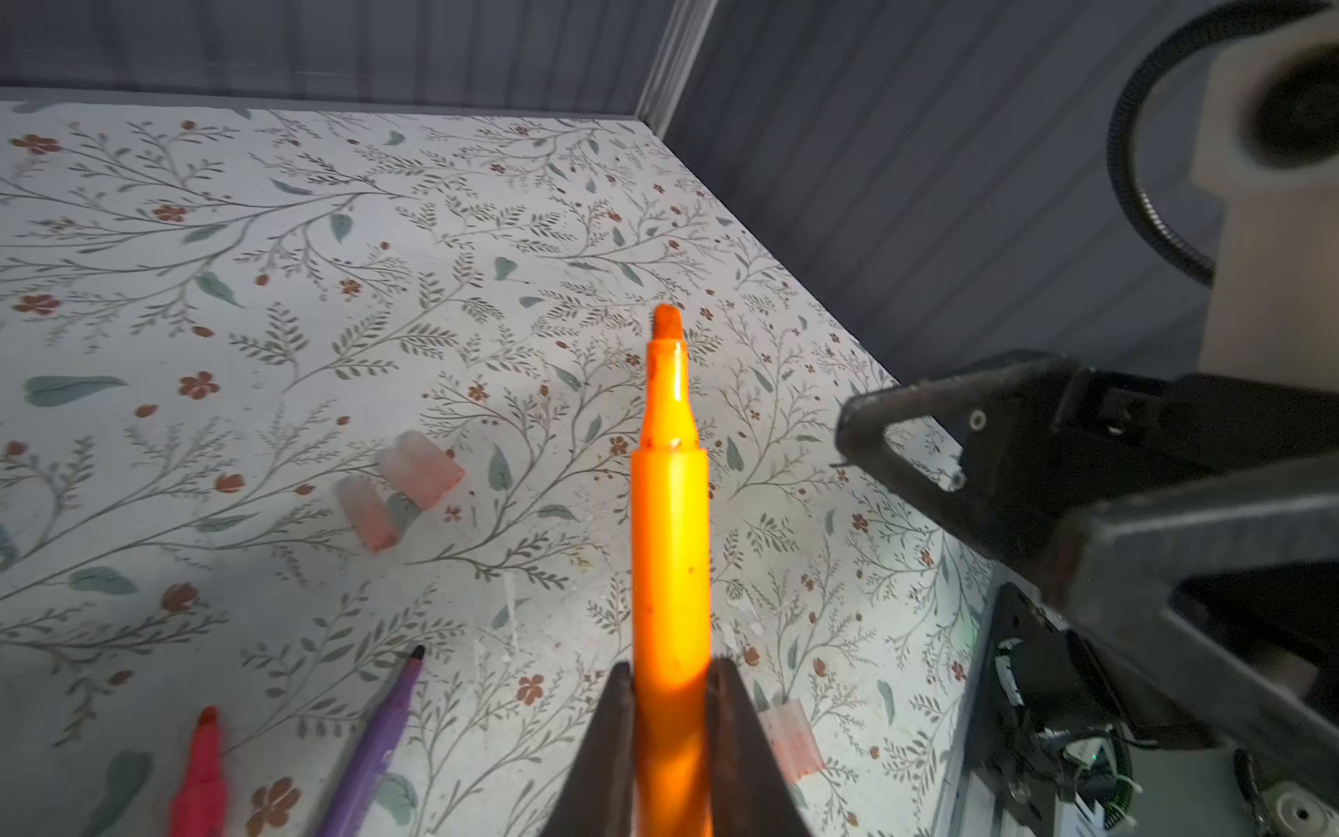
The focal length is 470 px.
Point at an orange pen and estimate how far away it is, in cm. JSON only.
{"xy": [671, 538], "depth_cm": 8.5}
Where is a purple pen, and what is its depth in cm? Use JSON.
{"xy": [351, 800], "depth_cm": 18.8}
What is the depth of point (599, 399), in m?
0.376
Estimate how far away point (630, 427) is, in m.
0.373
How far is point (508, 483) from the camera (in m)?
0.303
